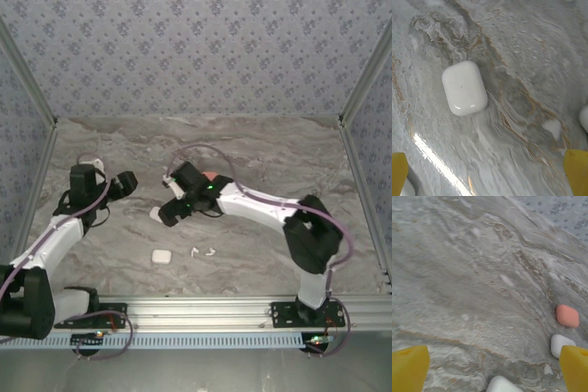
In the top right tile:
Q: How far back from the lens is the closed white case seen at 464,87, in meters?
A: 0.172 m from the camera.
Q: How far does the spot at pixel 397,78 sit from the closed white case seen at 464,87, in meters?
A: Estimated: 0.100 m.
Q: Depth of the spot at pixel 397,78 minus depth of the spot at pixel 572,173, in meters?
A: The spot at pixel 397,78 is farther by 0.115 m.
Q: Report the depth value at the spot at pixel 397,143. [meters]
A: About 0.193 m.
Q: In this picture, how far from the camera is the spot at pixel 406,18, in meters?
A: It's 0.211 m away.
Q: Looking from the camera, how much further away is the spot at pixel 435,52 than the spot at pixel 483,91, in meters?
A: The spot at pixel 435,52 is farther by 0.027 m.
Q: Let me know the depth of the spot at pixel 444,159. [meters]
A: About 0.186 m from the camera.
Q: Report the point-to-point distance between the spot at pixel 572,173 and the spot at pixel 435,52. [meters]
A: Looks like 0.190 m.
